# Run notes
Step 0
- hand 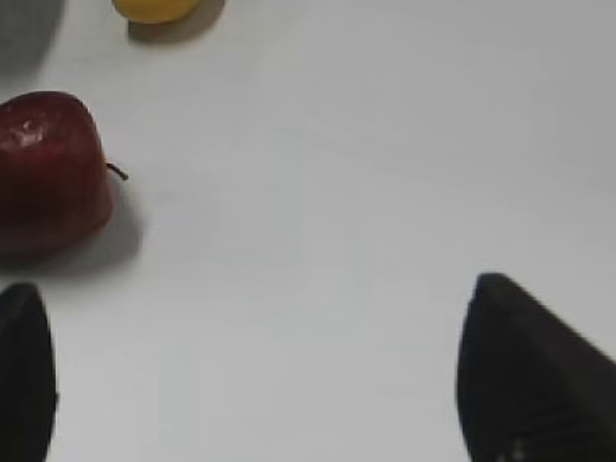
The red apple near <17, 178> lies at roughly 33.4 centimetres from the camera.
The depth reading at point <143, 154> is 42.1 centimetres.
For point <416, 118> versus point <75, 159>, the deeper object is point <416, 118>.
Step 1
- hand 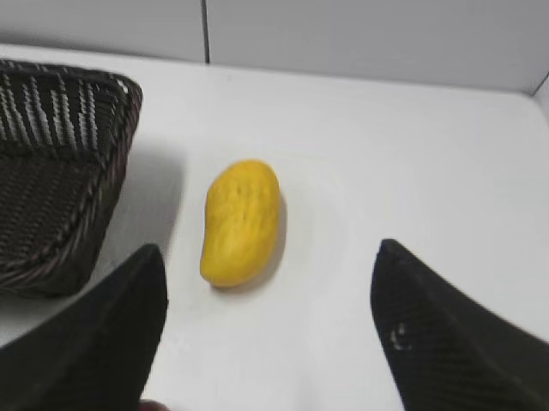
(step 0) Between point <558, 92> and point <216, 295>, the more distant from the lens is point <558, 92>.
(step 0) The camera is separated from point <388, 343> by 37.4 centimetres.
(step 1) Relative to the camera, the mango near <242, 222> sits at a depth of 31.5 centimetres.
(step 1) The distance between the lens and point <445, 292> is 8.9 centimetres.
